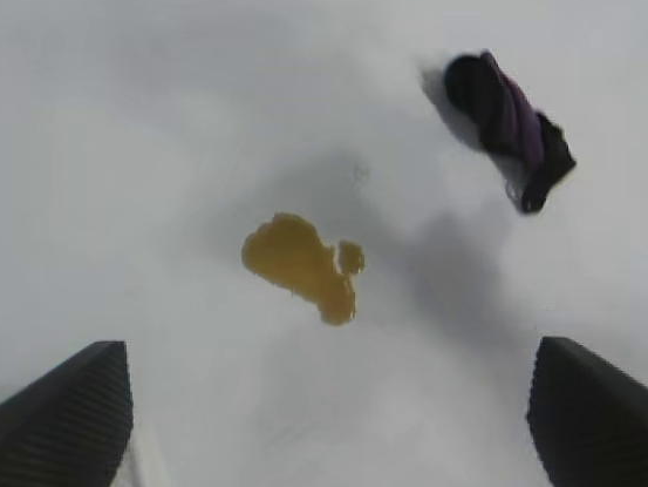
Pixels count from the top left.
### Find out if the spot at column 618, row 218 is farther than 23 cm from the camera
Yes

### What is the depth value of the spot at column 566, row 391?
Somewhere near 11.0 cm.

### Estimate how far from the lens the spot at column 206, row 418 is.
Close to 33.5 cm.

### Distance of the spot at column 618, row 218 relative to the spot at column 469, row 357?
Straight line: 16.5 cm.

### Guess how far the spot at column 469, row 357 is from the lens.
Approximately 38.3 cm.

### If I drew a straight line from the spot at column 9, row 146 to the spot at column 485, row 133, how long would it be?
That's roughly 29.4 cm.

### Which is the more faraway one, the spot at column 485, row 133 or the spot at column 9, row 146?
The spot at column 485, row 133.

### How far is the spot at column 445, row 144 from me, looking through this camera?
41.2 cm.

